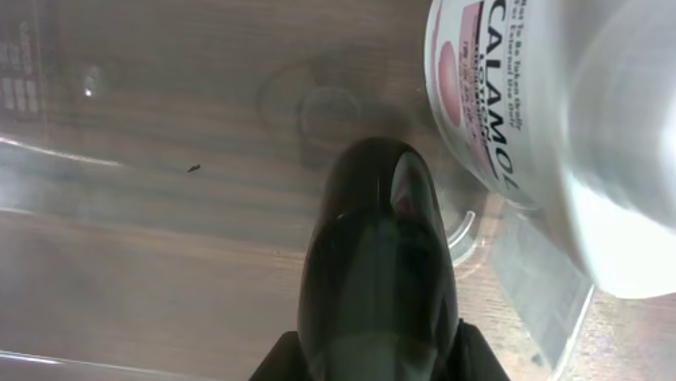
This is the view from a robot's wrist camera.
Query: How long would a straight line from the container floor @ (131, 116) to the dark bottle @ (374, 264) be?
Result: 12.0 centimetres
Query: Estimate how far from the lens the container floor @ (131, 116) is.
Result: 16.1 centimetres
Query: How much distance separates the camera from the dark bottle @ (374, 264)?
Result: 8.3 centimetres
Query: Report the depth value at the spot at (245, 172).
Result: 16.5 centimetres
